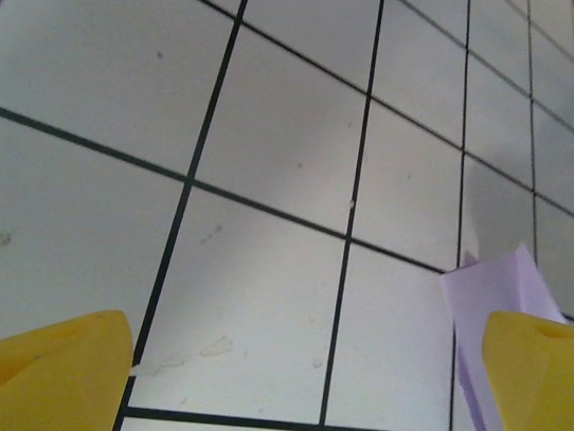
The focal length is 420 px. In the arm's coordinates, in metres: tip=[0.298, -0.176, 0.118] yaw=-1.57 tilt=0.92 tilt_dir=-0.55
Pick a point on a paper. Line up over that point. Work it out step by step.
Paper: pixel (507, 283)
Going straight down, the gripper lands at: (159, 316)
Offset right in the picture ≈ 0.257 m
Offset up in the picture ≈ 0.020 m
Picture right, in the arm's axes = (cos(yaw), sin(yaw)) = (cos(-1.57), sin(-1.57)) = (0.001, -1.000)
Picture up, in the arm's axes = (-sin(yaw), cos(yaw)) = (1.000, 0.001)
Move = offset right · picture right + offset up · picture up = 0.257 · (0.001, -1.000) + 0.020 · (1.000, 0.001) = (0.020, -0.257) m
Target = tip + move = (0.298, -0.176) + (0.020, -0.257) = (0.318, -0.433) m
Length of the move = √(0.020² + (-0.257)²) = 0.258 m
Already lined up (within 0.02 m)? 0.258 ≥ 0.02, so no
